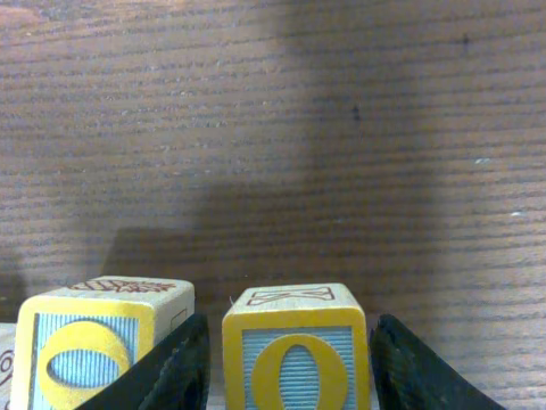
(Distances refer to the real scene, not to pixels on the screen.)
Length of the straight line joining the spot at column 514, row 121 and the spot at column 71, row 204? 132 mm
The spot at column 71, row 204 or the spot at column 180, row 384: which one is farther away from the camera? the spot at column 71, row 204
What's the z-distance of the spot at column 259, row 303 from the camera? 82 mm
The spot at column 76, row 48 or the spot at column 284, row 391: which one is farther away from the camera? the spot at column 76, row 48
Tell me the distance from the camera to the spot at column 358, row 326. 74 mm
how about the spot at column 514, row 121, is it farther than 82 mm from the camera
Answer yes or no. yes
Measure the straight-line distance from the spot at column 358, row 326 to the spot at column 259, row 303. 22 mm
